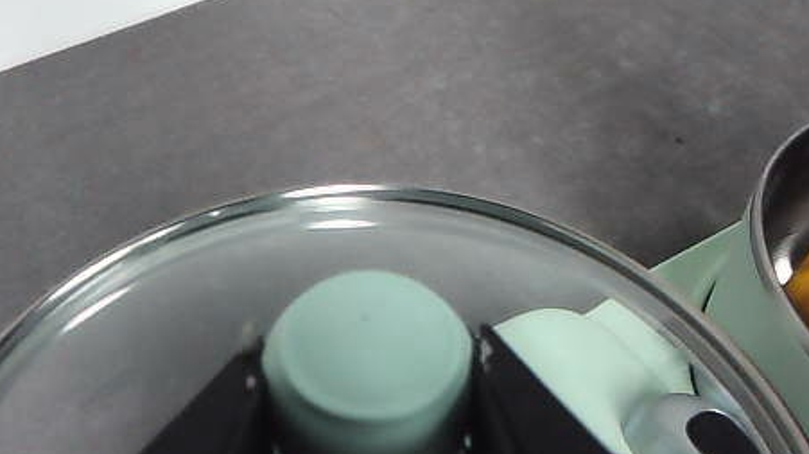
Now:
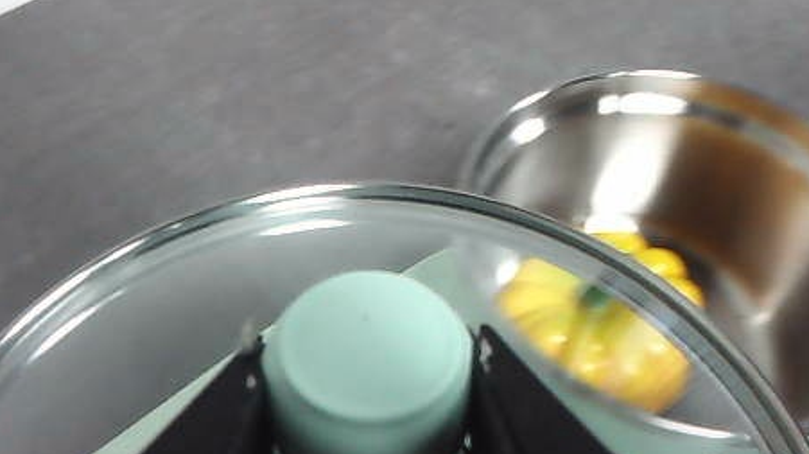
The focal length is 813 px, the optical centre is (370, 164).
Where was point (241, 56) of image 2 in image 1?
[467, 48]
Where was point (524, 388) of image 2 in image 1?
on the gripper
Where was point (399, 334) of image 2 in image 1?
moved
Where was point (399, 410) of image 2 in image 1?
moved
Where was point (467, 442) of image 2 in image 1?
on the gripper
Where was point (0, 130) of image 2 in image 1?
[240, 93]
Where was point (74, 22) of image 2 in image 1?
[308, 0]
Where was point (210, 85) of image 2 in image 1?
[437, 72]
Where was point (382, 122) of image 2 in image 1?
[609, 128]
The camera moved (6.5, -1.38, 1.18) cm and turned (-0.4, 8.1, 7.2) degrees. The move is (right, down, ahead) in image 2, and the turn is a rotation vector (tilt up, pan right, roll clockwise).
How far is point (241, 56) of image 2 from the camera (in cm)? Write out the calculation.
Match in image 1: (467, 48)
Lens distortion: small
With the camera's turn undone = (467, 48) rotated by (0.4, -8.1, -7.2) degrees = (336, 39)
Parallax in x = 336 - 241 = 95 px
Pixels from centre = 336 - 370 = -34 px
Depth = (focal length * move right - pixels from centre * move ahead) / parallax = (813 * 6.5 - (-34) * 1.18) / 95 = (5284.5 - (-40.12)) / 95 = 5324.62 / 95 = 56.0 cm
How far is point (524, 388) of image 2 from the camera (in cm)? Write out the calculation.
Match in image 1: it moves with the camera, so can't triangulate
Depth ~ 9.8 cm
